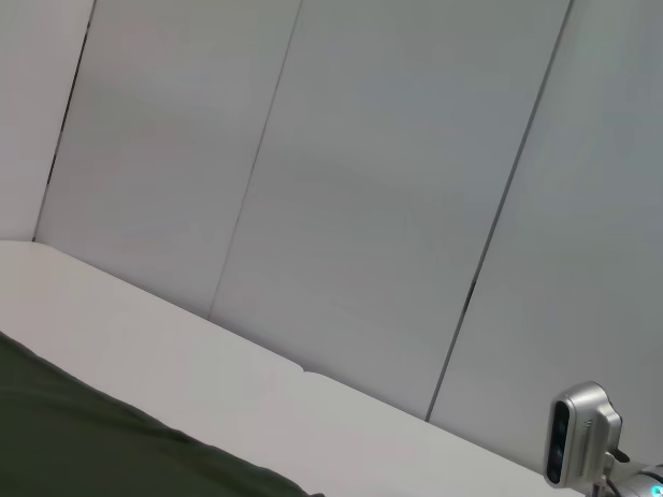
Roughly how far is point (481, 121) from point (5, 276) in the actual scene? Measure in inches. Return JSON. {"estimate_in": 26.8}
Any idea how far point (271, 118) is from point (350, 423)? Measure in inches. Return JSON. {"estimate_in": 17.9}
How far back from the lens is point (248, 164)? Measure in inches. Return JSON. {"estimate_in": 38.8}
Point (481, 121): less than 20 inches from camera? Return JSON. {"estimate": false}
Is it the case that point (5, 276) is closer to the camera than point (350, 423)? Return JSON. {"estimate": false}
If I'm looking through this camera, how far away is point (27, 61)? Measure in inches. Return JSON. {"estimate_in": 39.2}
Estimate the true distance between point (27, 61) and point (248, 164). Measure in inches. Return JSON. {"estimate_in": 14.6}
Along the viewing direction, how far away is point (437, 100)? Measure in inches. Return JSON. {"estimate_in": 34.4}
